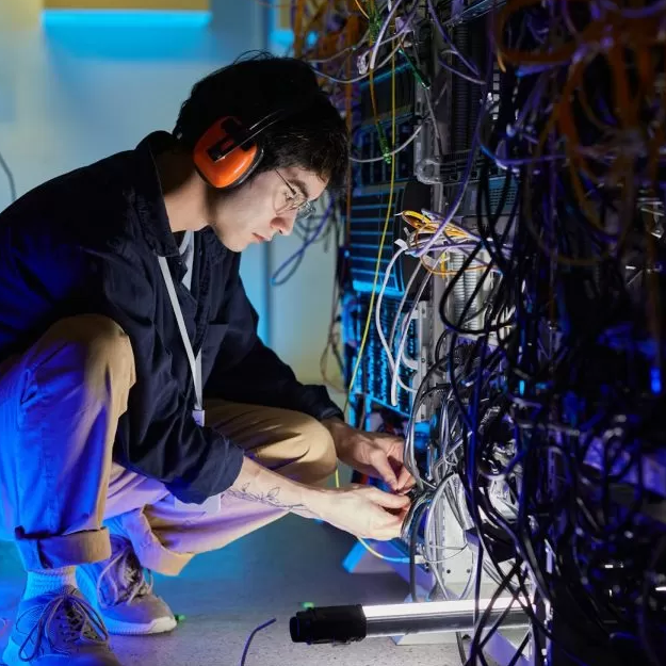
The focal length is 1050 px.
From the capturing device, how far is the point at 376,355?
7.38 ft

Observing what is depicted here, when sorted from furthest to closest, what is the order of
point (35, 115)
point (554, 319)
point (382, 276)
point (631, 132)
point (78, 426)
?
point (35, 115) > point (382, 276) > point (78, 426) > point (554, 319) > point (631, 132)

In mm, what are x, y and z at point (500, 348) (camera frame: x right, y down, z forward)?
(219, 21, 1377)

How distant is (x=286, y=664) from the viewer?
175cm

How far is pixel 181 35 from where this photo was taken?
3742 mm

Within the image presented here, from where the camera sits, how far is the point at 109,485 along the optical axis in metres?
1.85

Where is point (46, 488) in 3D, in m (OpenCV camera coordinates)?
(-0.46, 0.25, 1.66)

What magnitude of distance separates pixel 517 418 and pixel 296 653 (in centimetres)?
69

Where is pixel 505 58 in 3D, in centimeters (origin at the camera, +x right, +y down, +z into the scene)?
(20, -32, 123)

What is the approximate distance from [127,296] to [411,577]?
69 cm

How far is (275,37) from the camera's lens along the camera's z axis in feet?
12.5

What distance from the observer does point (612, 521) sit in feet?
4.50

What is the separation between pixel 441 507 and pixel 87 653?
2.16 ft

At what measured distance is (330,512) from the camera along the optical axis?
1.74 metres

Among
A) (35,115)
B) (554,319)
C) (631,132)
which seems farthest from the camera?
(35,115)

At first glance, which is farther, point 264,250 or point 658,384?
point 264,250

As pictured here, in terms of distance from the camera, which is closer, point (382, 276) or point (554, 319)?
point (554, 319)

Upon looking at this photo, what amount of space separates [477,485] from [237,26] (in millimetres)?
2750

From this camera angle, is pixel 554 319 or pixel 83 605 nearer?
pixel 554 319

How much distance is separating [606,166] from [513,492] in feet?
1.61

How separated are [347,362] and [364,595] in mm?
639

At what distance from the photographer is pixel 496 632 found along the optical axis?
159 centimetres

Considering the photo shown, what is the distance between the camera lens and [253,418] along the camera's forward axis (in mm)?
2110
